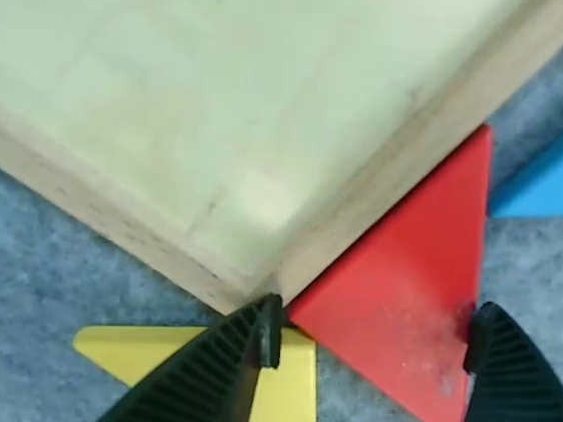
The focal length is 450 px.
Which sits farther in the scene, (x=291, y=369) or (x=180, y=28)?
(x=291, y=369)

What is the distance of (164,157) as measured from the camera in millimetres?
108

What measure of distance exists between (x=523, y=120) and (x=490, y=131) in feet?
0.036

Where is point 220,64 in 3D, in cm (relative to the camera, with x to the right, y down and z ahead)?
(-1.3, -3.1, 9.8)

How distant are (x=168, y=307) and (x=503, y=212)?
9.1 centimetres

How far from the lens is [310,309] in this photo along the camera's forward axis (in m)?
0.116

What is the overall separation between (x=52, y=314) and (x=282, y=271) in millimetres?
71

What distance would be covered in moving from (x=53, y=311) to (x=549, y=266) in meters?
0.136

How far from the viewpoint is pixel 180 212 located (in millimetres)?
114

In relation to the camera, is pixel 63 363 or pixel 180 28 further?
pixel 63 363

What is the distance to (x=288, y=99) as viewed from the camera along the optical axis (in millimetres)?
100

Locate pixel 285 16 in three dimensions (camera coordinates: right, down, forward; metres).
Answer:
(0.001, -0.039, 0.093)

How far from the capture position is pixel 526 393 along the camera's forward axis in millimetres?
82

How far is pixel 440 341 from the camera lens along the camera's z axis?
11.6 centimetres

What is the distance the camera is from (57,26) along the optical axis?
0.322ft

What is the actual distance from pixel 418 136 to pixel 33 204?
96 mm

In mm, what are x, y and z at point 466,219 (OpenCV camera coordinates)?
(42, 2, 102)

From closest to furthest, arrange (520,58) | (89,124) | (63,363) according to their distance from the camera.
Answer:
(520,58), (89,124), (63,363)

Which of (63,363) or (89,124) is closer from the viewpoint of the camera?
(89,124)

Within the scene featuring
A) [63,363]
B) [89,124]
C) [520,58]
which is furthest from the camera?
[63,363]

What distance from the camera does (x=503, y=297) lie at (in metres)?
0.117

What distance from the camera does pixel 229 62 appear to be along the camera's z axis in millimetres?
98
